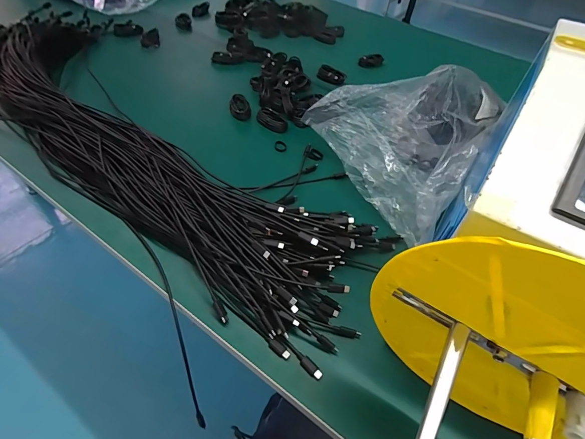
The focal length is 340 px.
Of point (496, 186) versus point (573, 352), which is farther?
point (496, 186)

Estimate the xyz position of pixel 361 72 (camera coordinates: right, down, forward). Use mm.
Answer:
(186, -393, 905)

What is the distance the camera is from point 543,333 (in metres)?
0.216

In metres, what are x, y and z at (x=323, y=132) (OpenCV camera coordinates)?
(0.057, -0.159, 0.617)

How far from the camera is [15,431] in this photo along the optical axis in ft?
3.843

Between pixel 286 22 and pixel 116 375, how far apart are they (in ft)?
4.762

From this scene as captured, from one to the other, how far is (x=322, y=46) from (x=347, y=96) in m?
0.506

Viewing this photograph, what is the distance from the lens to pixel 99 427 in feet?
4.215

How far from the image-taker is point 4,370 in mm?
1283

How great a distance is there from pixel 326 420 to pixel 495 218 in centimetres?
26.8

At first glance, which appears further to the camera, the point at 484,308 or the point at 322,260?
the point at 322,260

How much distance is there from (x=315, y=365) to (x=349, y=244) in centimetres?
16.0

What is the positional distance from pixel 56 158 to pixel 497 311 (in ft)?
2.073

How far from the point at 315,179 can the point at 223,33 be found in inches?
25.59

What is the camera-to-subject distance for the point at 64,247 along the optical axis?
1.533 m

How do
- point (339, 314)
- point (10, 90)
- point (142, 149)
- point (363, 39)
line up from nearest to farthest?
point (339, 314) < point (142, 149) < point (10, 90) < point (363, 39)

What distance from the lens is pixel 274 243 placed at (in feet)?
1.471

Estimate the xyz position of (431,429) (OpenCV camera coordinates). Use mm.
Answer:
(86, 129, 207)

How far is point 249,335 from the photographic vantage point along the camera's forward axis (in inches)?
15.78

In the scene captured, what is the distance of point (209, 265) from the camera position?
0.421 meters

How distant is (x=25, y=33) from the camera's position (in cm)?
69.7

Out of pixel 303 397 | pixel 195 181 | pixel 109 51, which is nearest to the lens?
pixel 303 397

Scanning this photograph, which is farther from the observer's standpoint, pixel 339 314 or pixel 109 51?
pixel 109 51
